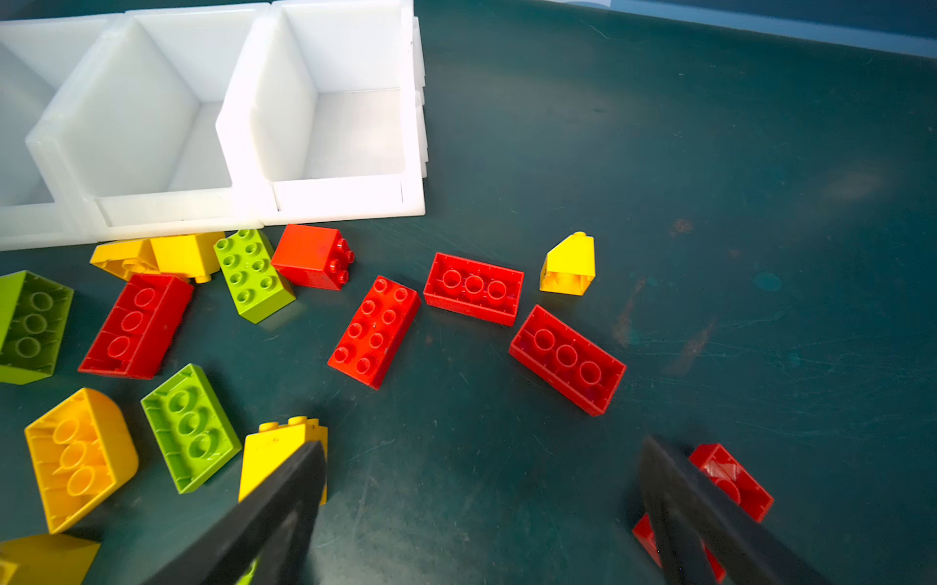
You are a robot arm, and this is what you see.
After turning the image a quarter turn counterclockwise, would the eight-stud green brick at (261, 291) sit above or below the red lego at (564, 358)?
below
Working right-to-left across the frame, which of the red lego at (564, 358) and the eight-stud green brick at (261, 291) gets handled last, the eight-stud green brick at (261, 291) or the red lego at (564, 358)?
the eight-stud green brick
